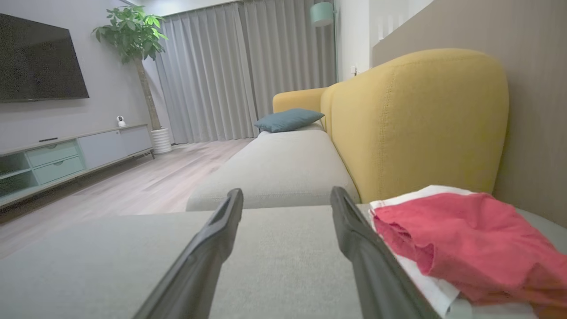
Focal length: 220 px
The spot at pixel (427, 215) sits 0.267 m from the camera.
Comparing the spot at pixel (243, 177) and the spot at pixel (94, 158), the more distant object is the spot at pixel (94, 158).
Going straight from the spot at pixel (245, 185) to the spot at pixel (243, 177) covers 0.053 m.
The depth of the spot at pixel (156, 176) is 2.181 m.
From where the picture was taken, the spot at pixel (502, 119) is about 0.466 m away.
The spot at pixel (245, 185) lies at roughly 0.703 m from the camera.
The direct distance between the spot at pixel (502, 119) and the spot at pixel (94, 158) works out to 2.960 m.
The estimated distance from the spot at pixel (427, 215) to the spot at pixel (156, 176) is 2.407 m.
